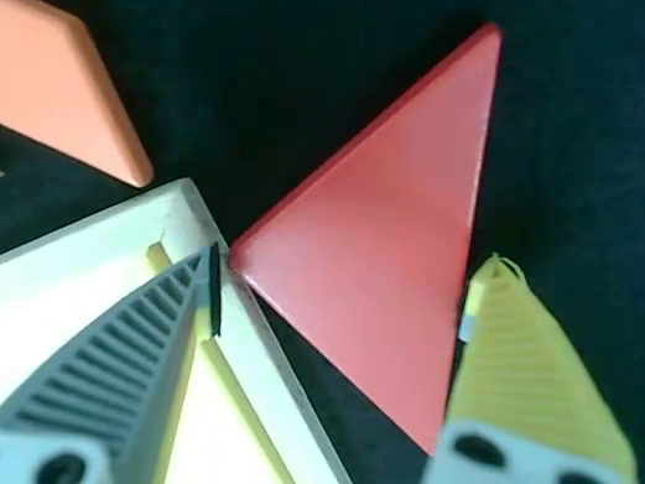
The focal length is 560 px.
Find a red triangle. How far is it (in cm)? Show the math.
Pixel: (381, 249)
Edges: (272, 210), (470, 240)
Span in pixels = sqrt((470 - 272)**2 + (240 - 210)**2) = 200 px
Physical span ~ 3.9 cm
Depth = focal length * physical span / span in pixels = 560 * 3.9 / 200 = 10.9 cm
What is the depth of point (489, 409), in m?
0.082
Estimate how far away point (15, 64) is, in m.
0.112
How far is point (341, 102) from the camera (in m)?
0.113
